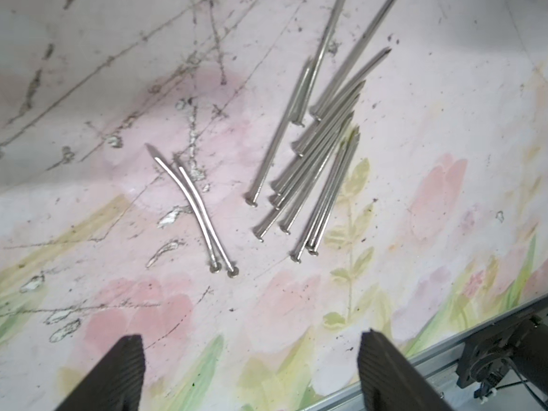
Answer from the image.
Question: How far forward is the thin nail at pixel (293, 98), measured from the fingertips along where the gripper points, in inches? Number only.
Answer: 3.8

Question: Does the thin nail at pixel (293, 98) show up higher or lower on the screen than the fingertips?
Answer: higher

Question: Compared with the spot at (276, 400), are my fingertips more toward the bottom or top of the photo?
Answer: top

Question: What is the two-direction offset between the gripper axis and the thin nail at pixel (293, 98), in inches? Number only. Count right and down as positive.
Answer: [+0.8, -1.8]

